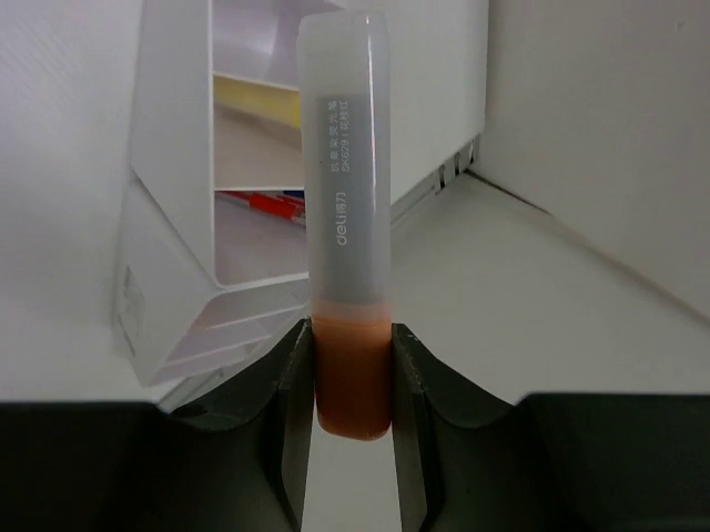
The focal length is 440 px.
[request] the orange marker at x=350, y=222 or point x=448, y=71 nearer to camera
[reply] the orange marker at x=350, y=222
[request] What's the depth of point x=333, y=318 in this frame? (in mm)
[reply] 119 mm
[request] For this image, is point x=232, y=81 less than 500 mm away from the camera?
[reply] yes
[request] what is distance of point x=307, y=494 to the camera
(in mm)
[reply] 493 mm
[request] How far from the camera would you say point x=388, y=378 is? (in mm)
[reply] 125 mm
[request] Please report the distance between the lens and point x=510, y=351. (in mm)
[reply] 520 mm
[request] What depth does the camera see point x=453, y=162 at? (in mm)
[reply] 597 mm
